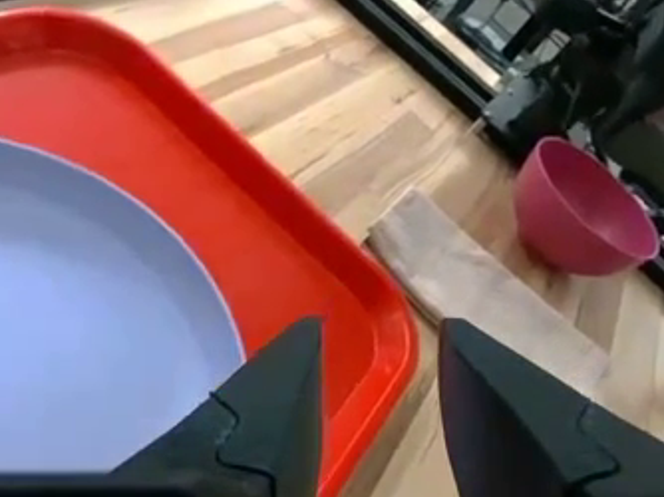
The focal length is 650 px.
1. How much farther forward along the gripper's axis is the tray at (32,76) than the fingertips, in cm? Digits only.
35
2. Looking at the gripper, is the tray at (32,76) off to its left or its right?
left
